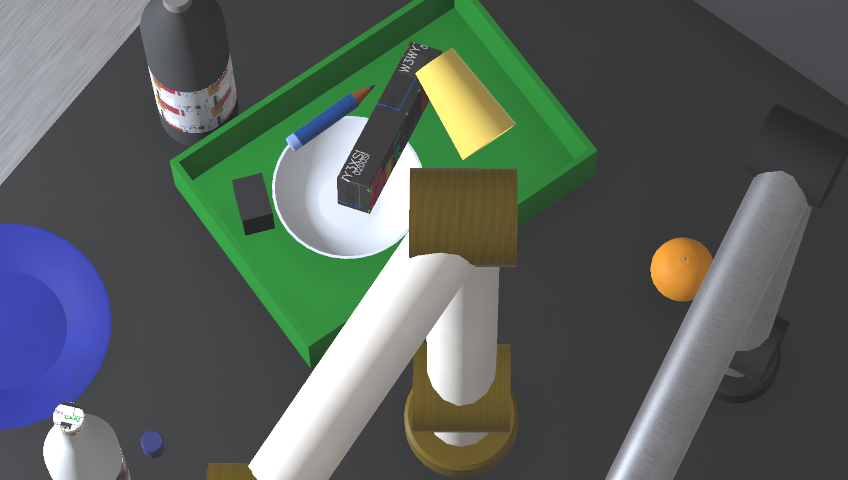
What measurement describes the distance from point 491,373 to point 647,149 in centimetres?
41.6

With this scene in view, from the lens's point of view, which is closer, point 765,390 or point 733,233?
point 733,233

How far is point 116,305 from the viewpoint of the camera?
345.5 centimetres

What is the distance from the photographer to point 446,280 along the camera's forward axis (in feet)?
9.700

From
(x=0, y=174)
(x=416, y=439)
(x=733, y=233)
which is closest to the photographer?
(x=733, y=233)

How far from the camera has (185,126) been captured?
11.365ft

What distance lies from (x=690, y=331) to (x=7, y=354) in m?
0.875

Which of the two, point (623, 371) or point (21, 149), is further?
point (21, 149)

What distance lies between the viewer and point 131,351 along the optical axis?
343.7 centimetres

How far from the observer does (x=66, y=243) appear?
3458mm

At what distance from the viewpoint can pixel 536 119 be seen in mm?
3522

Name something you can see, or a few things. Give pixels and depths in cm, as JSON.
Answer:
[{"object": "bowl", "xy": [318, 197], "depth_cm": 348.8}, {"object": "box", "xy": [385, 132], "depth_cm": 340.6}]

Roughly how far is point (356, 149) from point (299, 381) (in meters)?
0.258

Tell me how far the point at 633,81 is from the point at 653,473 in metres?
0.766

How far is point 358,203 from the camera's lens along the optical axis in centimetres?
338.9

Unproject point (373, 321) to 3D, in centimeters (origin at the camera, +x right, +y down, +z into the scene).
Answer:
(-4.7, 7.6, 296.0)

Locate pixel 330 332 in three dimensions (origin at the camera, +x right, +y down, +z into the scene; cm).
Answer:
(-9.9, 9.8, 336.5)

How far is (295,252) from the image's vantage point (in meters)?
3.471
